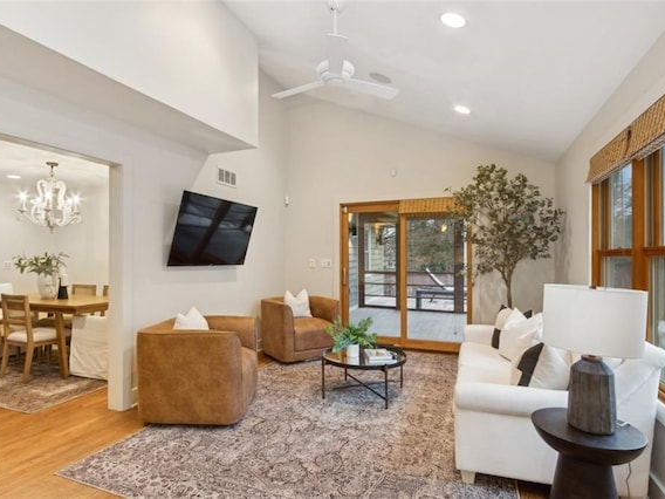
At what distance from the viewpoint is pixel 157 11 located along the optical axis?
9.24 ft

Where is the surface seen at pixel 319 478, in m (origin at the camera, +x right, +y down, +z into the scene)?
(-0.08, 1.39, 2.37)

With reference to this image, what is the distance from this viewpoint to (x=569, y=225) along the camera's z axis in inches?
172

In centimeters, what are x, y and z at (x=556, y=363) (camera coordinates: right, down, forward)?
(130, 67, 232)

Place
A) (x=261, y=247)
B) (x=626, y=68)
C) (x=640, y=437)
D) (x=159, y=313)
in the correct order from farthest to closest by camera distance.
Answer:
(x=261, y=247), (x=159, y=313), (x=626, y=68), (x=640, y=437)

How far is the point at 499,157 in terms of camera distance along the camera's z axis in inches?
208

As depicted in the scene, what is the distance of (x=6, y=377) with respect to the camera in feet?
13.6

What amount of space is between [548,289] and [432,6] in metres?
1.87

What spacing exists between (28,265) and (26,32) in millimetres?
3999

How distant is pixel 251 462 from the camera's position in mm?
2545

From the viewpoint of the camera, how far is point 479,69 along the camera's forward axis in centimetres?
315

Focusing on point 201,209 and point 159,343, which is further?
point 201,209

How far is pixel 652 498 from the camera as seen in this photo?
85.7 inches

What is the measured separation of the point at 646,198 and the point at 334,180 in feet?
13.6

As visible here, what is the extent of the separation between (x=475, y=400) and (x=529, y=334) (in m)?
0.83

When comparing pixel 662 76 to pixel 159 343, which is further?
pixel 159 343

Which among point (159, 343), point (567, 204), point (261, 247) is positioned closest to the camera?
point (159, 343)

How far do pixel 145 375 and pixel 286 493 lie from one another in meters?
1.51

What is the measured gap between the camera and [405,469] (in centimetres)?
248

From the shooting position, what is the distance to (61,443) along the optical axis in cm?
278

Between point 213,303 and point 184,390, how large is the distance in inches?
66.9

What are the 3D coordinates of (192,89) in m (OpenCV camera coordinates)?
(-1.15, -1.31, 3.17)
